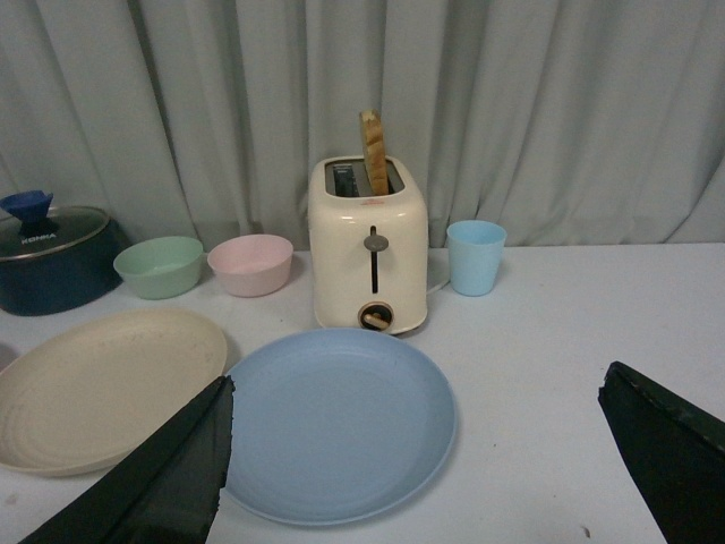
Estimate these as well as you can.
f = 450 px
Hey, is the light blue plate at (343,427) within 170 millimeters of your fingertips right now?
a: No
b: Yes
a
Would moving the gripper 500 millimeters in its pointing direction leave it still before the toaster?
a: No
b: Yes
a
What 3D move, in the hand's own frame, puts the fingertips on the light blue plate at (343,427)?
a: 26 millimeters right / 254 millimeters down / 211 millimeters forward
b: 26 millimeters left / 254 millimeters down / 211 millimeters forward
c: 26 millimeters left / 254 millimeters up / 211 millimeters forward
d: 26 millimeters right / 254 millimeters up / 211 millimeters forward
b
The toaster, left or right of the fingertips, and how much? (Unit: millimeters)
4 millimeters left
